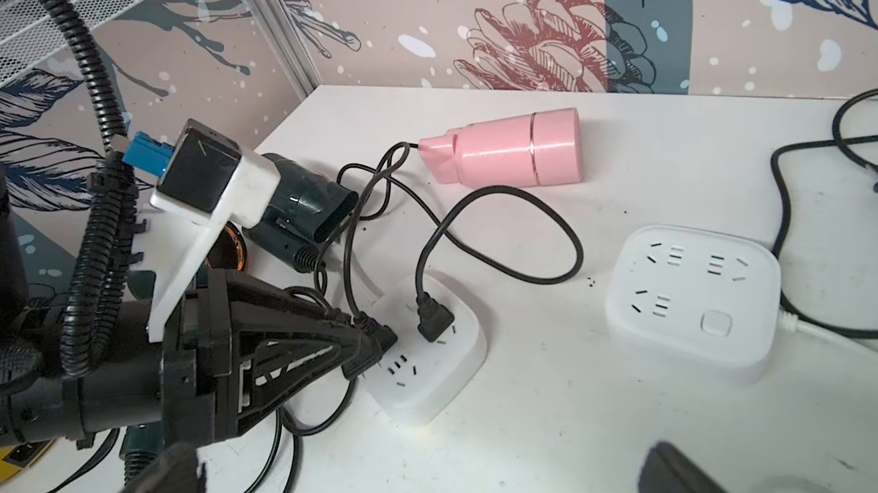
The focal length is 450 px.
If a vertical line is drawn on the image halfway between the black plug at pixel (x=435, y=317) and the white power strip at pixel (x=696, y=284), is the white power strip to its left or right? right
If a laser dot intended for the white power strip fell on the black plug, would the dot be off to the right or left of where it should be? left
